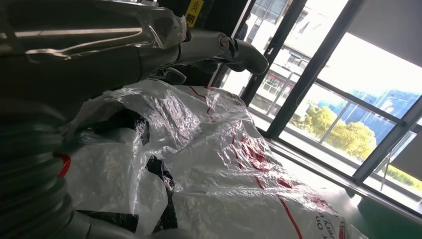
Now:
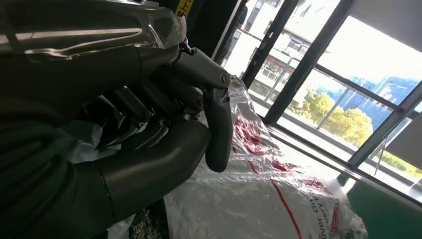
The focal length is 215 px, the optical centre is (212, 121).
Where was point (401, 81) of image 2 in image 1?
[402, 95]
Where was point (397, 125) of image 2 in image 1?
[401, 139]
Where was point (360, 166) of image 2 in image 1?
[365, 180]
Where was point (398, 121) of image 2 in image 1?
[402, 135]
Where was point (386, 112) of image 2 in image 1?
[389, 126]
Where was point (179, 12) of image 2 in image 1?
hidden
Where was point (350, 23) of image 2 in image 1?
[348, 38]
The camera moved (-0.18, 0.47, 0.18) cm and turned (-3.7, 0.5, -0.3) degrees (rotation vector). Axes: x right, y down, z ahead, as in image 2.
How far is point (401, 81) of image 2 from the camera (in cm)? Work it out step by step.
Match in image 1: (402, 95)
Lens distortion: small
Without the rotation = (402, 95) rotated by (3.7, -0.5, 0.3) degrees = (401, 82)
Parallax in y = 82 - 81 = 1 px, too small to triangulate
Depth ≈ 242.1 cm
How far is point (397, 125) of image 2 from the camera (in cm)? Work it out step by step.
Match in image 1: (401, 139)
Lens distortion: small
Without the rotation = (401, 139) rotated by (3.7, -0.5, 0.3) degrees = (397, 126)
Parallax in y = 126 - 125 = 1 px, too small to triangulate
Depth ≈ 248.7 cm
